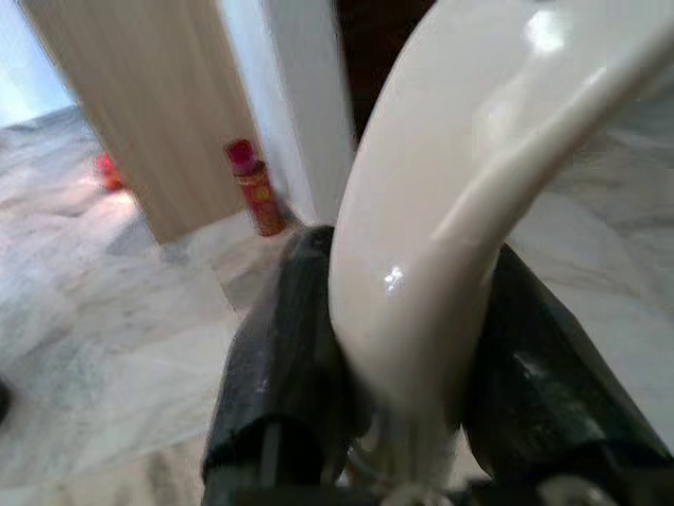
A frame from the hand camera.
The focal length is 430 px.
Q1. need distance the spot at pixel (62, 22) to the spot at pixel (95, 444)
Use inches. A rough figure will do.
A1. 39 inches

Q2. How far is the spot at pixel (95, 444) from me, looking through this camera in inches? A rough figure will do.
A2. 37 inches

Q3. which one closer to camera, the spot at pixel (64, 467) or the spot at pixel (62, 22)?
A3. The spot at pixel (64, 467)

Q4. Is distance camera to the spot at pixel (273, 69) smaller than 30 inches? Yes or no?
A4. No

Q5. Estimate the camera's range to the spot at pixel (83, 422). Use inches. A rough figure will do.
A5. 39 inches

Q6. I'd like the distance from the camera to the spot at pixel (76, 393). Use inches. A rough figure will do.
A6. 41 inches

